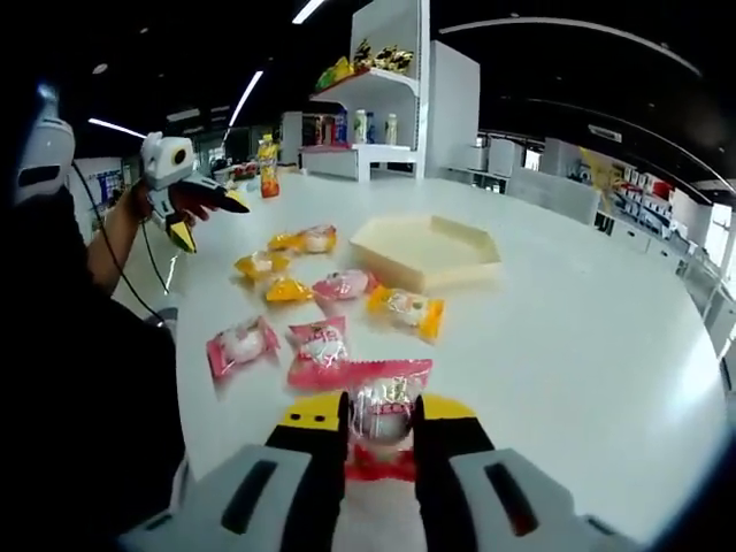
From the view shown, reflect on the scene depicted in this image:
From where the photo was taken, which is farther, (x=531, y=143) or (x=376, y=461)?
(x=531, y=143)

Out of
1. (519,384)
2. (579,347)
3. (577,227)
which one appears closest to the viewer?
(519,384)

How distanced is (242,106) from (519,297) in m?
6.294

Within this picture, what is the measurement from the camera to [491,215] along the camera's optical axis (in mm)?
601

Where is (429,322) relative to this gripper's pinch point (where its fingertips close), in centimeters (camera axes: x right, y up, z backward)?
(3.4, 1.7, -8.0)

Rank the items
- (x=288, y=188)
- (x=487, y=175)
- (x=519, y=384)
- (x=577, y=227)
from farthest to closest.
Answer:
(x=487, y=175) > (x=288, y=188) > (x=577, y=227) > (x=519, y=384)

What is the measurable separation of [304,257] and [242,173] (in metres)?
1.454

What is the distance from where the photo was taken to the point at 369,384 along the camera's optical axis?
9.9 centimetres

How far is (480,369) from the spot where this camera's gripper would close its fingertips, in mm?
85

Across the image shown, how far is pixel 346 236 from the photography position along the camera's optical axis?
16.32 inches

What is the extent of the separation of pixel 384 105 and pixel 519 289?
126.2 cm

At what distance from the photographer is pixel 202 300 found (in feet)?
0.774

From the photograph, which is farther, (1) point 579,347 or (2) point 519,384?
(1) point 579,347

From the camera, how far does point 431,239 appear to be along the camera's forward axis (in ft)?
1.295

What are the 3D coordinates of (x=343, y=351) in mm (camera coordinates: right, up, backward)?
(-26, -54, -172)

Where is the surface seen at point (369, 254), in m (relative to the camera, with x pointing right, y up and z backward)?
(-0.010, 0.028, -0.287)

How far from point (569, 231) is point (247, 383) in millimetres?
835

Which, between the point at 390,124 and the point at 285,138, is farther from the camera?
the point at 285,138

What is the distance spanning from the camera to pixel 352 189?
2.684 feet

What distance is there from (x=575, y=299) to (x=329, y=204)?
23.50 inches

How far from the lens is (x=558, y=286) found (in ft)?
0.940

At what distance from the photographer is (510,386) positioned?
15.4 cm

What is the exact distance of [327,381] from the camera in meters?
0.154

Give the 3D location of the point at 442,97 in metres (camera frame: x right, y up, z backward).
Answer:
(0.761, 2.161, -2.225)

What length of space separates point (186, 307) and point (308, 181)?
94.5cm

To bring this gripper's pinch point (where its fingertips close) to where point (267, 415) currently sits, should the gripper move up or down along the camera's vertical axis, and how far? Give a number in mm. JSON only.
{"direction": "down", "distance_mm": 37}

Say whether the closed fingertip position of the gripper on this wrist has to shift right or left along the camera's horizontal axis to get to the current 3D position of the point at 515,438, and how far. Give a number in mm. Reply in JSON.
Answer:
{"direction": "right", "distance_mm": 80}
